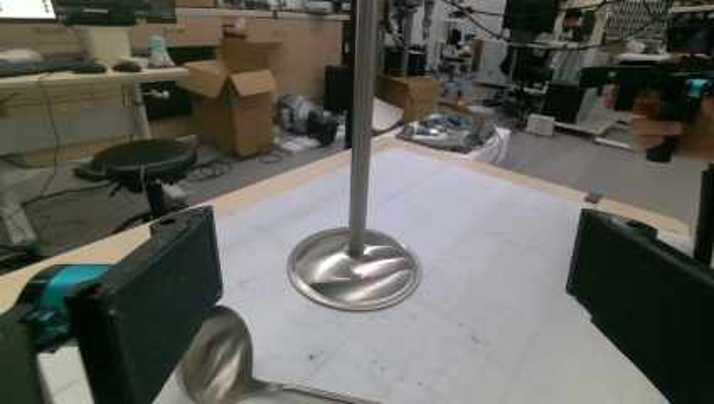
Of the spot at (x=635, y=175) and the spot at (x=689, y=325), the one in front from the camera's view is the spot at (x=689, y=325).
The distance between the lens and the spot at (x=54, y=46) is 1.9 meters.
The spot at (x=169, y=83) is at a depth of 2.4 meters.
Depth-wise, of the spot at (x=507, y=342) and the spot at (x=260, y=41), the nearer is the spot at (x=507, y=342).
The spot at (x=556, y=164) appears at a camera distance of 2.5 meters.
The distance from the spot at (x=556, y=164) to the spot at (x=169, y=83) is 2.7 meters.
